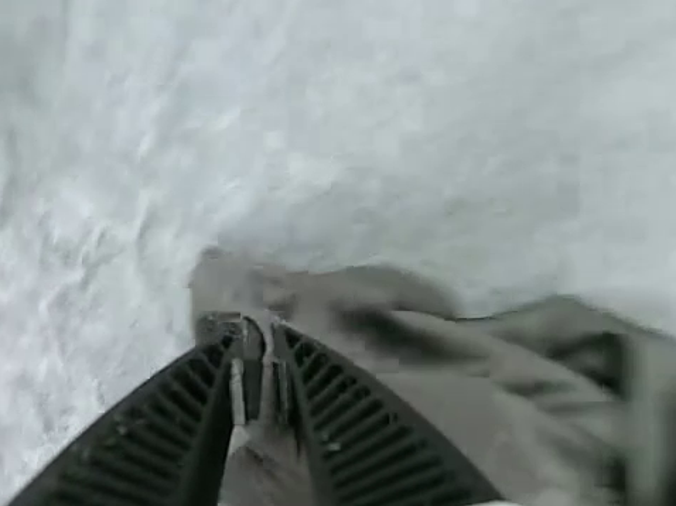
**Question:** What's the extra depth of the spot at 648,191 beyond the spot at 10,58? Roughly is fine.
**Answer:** My estimate is 0.08 m.

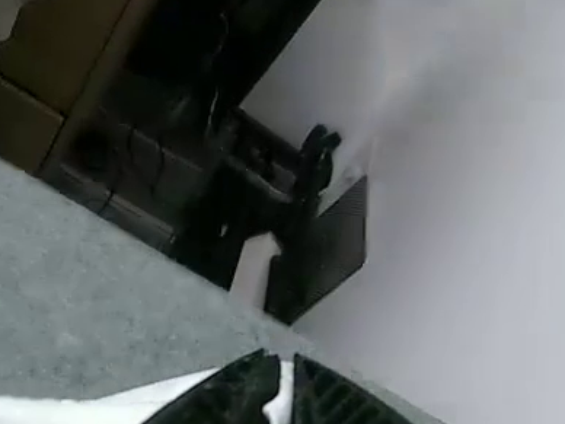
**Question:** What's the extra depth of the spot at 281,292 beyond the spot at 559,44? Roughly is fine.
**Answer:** My estimate is 0.40 m.

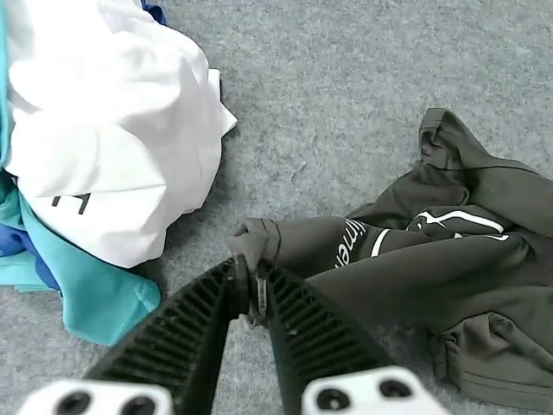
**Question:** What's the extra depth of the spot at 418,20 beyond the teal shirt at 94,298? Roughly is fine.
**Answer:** My estimate is 0.12 m.

